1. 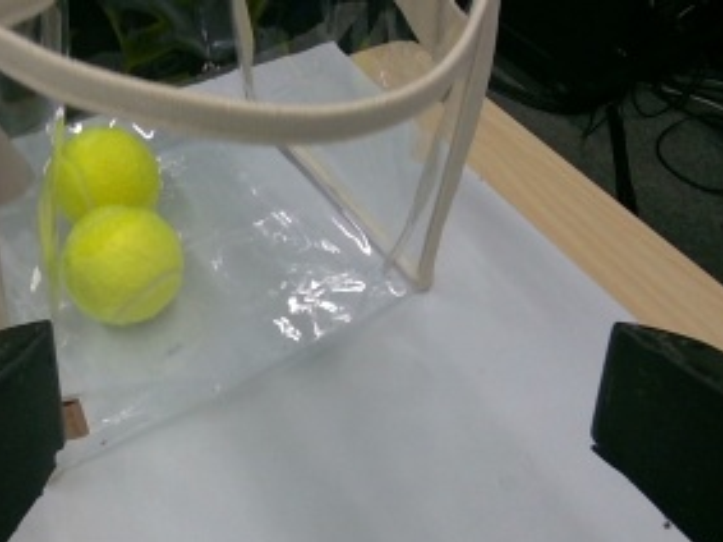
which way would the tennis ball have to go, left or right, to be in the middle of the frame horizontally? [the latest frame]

right

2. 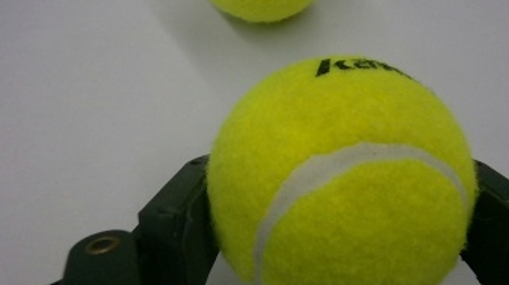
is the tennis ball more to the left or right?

right

